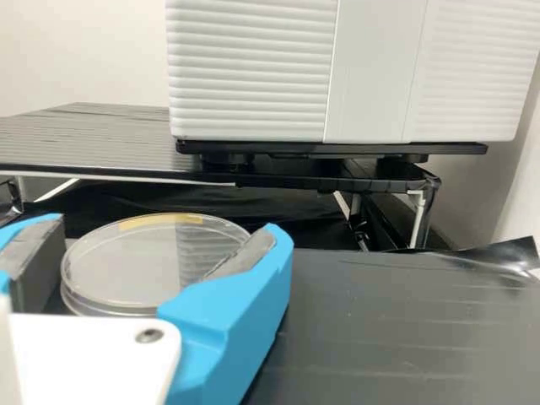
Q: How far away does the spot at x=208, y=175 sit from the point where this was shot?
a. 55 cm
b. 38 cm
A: b. 38 cm
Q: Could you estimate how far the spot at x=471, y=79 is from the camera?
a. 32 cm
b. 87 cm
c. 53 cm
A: a. 32 cm
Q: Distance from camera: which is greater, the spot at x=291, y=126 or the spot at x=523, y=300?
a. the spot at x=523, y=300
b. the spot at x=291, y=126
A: b. the spot at x=291, y=126
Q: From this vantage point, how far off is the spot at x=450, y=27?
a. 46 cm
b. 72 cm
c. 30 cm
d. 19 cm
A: c. 30 cm
